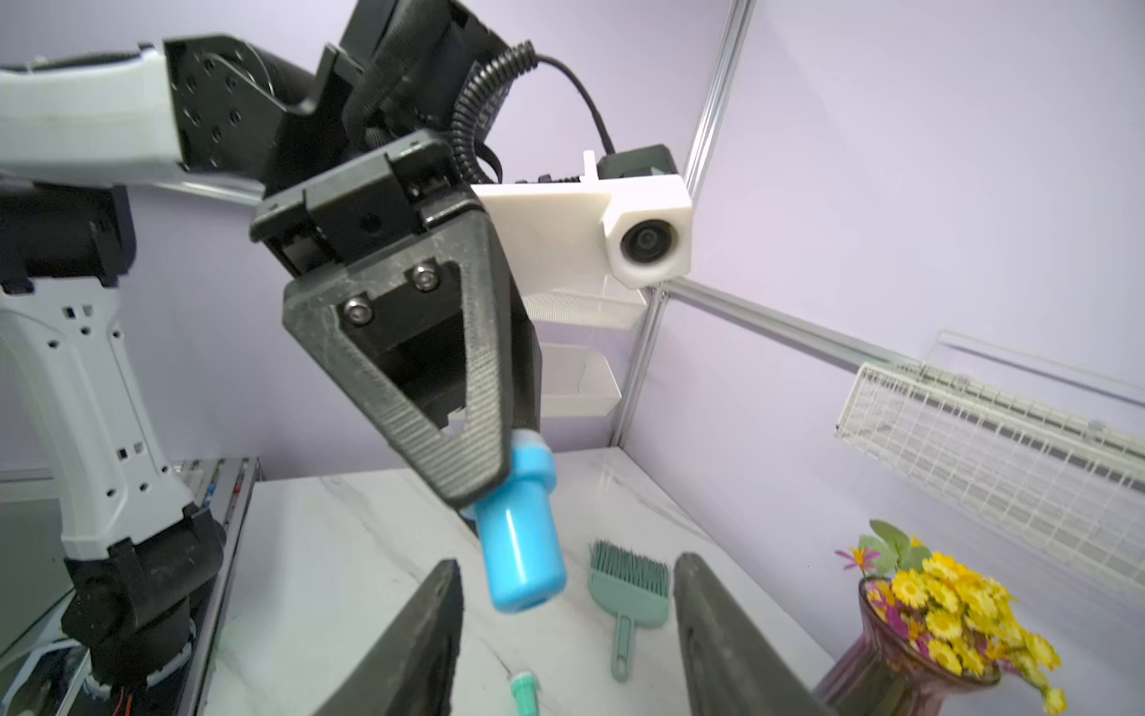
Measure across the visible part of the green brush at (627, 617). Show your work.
Real size ≈ 17.8 cm
Edges: (626, 681), (630, 550)
Apparent size = √((630 - 626)² + (681 - 550)²) = 131 px
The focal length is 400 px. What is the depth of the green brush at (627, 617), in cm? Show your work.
Depth = focal length × real size / apparent size = 400 × 17.8 / 131 = 54.4 cm
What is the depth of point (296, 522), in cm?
55.7
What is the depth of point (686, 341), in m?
0.852
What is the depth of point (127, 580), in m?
0.310
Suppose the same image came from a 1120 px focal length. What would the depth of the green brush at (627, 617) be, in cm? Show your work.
Depth = focal length × real size / apparent size = 1120 × 17.8 / 131 = 152.2 cm
